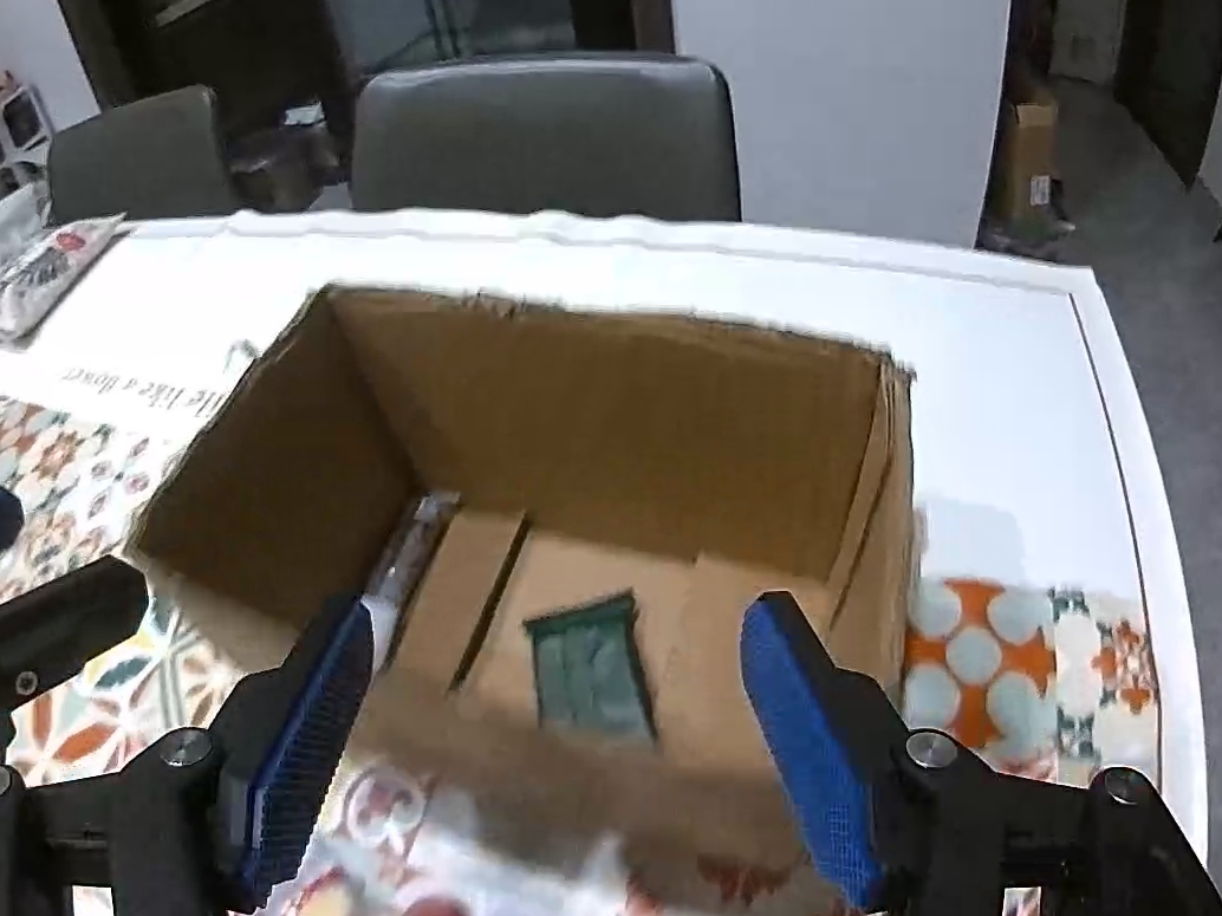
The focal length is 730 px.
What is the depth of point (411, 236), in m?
0.61
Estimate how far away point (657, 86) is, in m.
0.56
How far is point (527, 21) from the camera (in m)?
1.31
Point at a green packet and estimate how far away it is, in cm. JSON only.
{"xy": [591, 664], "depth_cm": 30.3}
